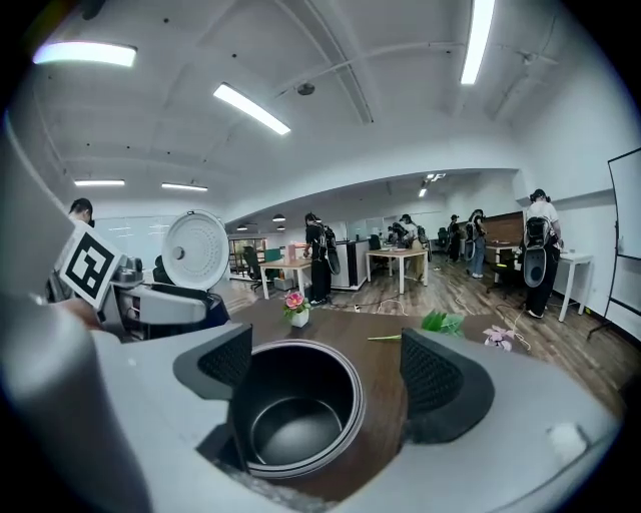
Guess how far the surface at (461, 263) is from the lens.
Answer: 390.5cm
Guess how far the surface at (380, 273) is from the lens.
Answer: 408.1cm
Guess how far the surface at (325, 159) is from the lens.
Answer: 289.2cm
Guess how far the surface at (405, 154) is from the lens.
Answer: 220.1cm
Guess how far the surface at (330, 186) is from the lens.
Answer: 294.8cm
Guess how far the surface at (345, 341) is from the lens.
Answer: 45.3cm
